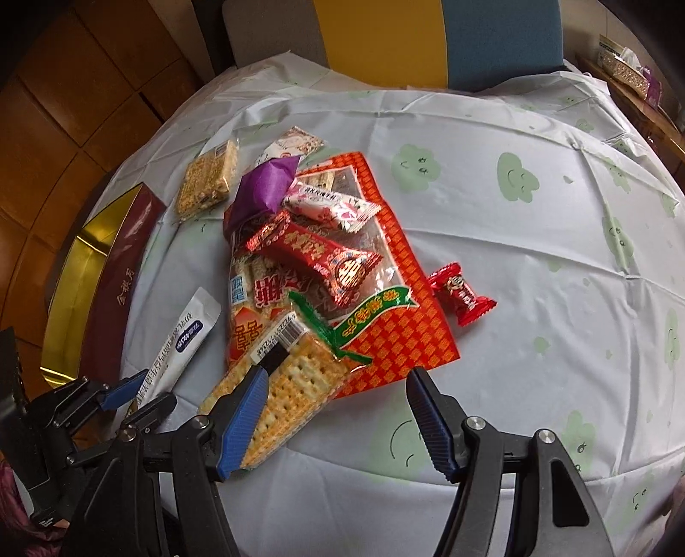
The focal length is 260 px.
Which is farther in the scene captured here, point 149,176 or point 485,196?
point 149,176

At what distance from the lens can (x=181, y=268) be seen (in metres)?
0.224

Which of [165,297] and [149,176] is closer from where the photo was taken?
[165,297]

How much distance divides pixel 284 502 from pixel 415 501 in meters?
0.082

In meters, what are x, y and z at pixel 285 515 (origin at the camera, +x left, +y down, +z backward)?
(0.033, 0.141, -0.125)

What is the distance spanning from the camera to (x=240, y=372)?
135mm

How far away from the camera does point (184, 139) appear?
370 millimetres

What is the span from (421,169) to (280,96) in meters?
0.357

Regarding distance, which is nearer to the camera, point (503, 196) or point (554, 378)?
point (554, 378)

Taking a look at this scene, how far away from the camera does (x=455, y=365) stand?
143mm

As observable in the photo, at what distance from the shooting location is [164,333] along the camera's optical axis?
20.0 cm

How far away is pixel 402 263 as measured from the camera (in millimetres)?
155

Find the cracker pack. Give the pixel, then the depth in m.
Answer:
(282,393), 0.125 m

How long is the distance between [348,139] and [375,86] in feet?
1.964

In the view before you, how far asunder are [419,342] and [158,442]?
125mm

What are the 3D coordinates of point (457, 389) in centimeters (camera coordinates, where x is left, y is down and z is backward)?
(-7.1, 5.3, -13.7)

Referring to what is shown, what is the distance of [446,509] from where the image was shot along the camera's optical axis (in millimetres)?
108

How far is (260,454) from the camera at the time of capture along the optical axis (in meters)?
0.123
